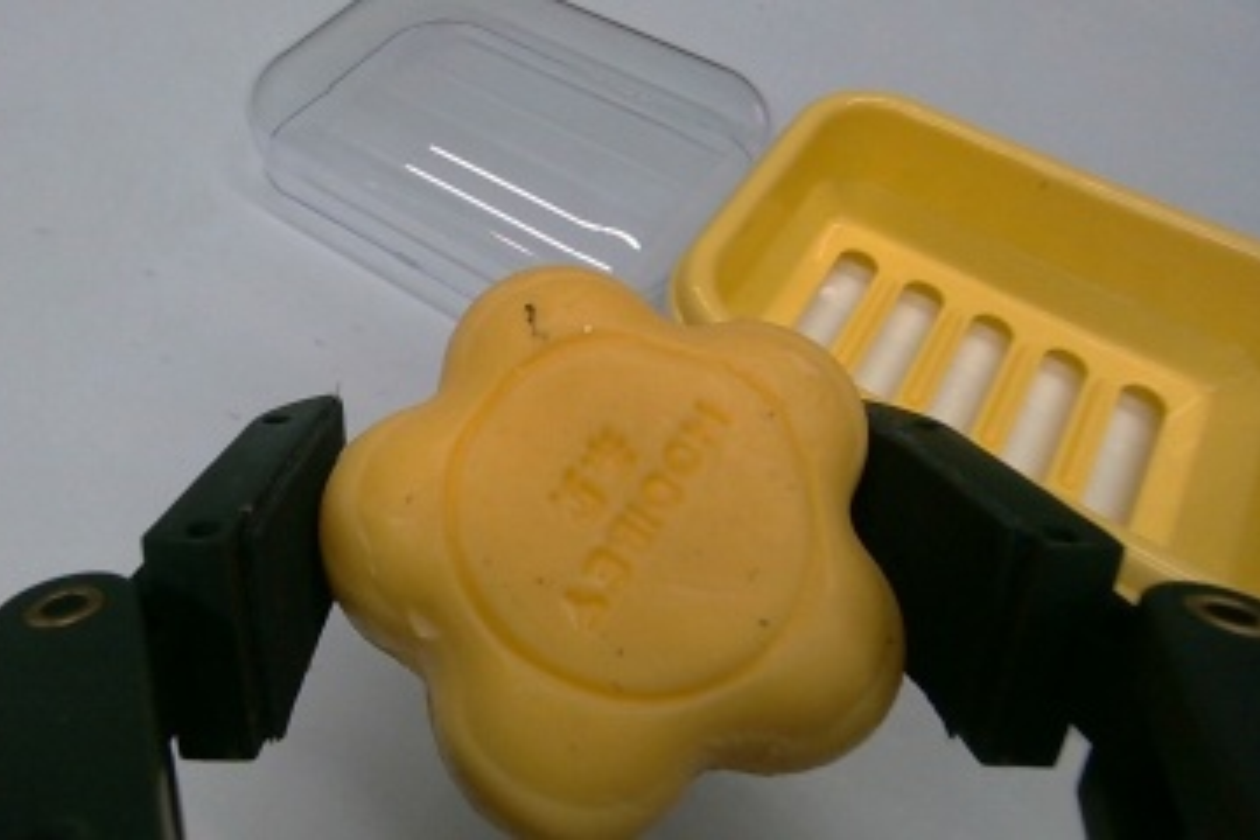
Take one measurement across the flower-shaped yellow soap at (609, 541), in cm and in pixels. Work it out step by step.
Real span: about 5.6 cm
Endpoints: (365, 633), (864, 446)
Apparent span = sqrt((864 - 365)^2 + (633 - 446)^2) = 533 px
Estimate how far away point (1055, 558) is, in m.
0.065
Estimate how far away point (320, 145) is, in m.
0.225
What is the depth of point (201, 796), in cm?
13.9
